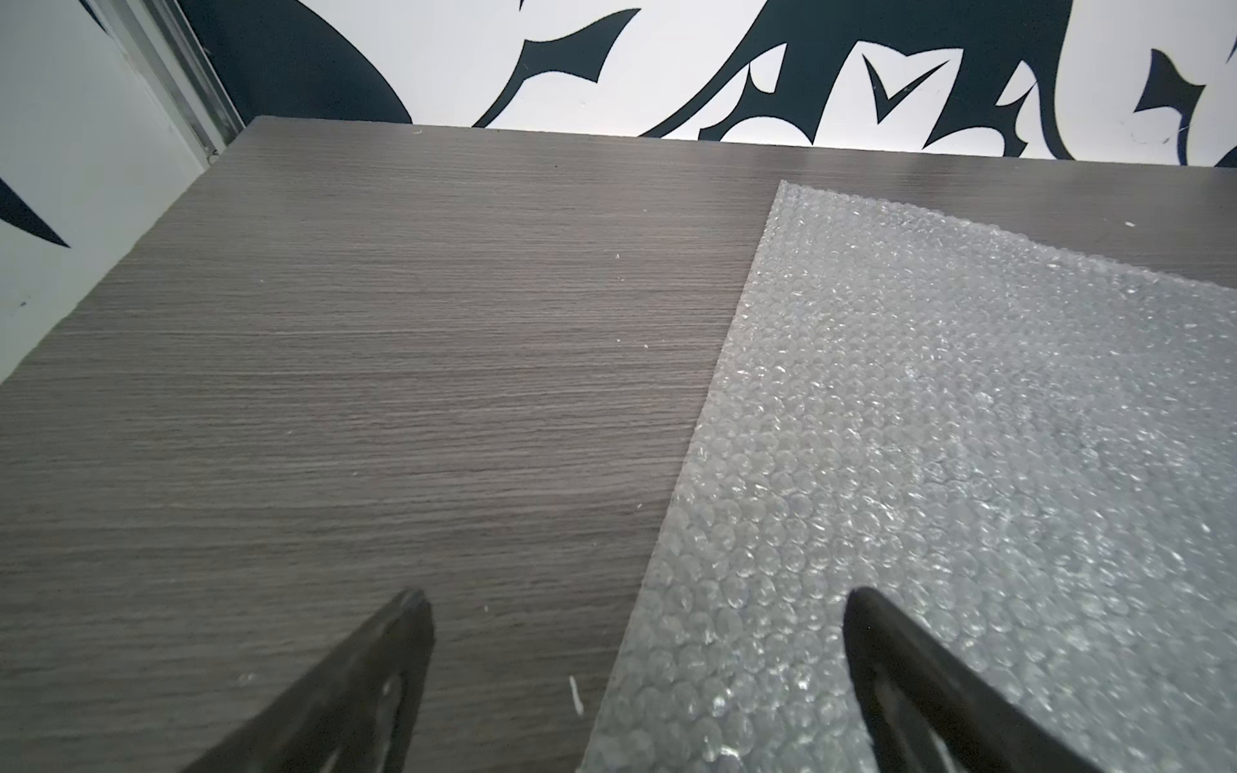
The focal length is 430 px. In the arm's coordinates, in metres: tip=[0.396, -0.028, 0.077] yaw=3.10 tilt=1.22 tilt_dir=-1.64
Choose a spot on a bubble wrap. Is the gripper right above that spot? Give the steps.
Bubble wrap: at (964, 436)
Spot straight below the gripper: (614, 673)
Gap right in the image: about 0.165 m
Gap up in the image: about 0.093 m
Image right, in the arm's axes = (cos(yaw), sin(yaw)) = (cos(3.10), sin(3.10)) = (-0.999, 0.042)
Image up, in the arm's axes = (-sin(yaw), cos(yaw)) = (-0.042, -0.999)
Move = gap right * image right + gap up * image up = 0.165 * (-0.999, 0.042) + 0.093 * (-0.042, -0.999) = (-0.169, -0.086) m
Goal = tip + move = (0.396, -0.028) + (-0.169, -0.086) = (0.227, -0.114) m
Length of the move = sqrt((-0.169)^2 + (-0.086)^2) = 0.190 m
Lined up (within 0.02 m)? 0.190 >= 0.02, so no
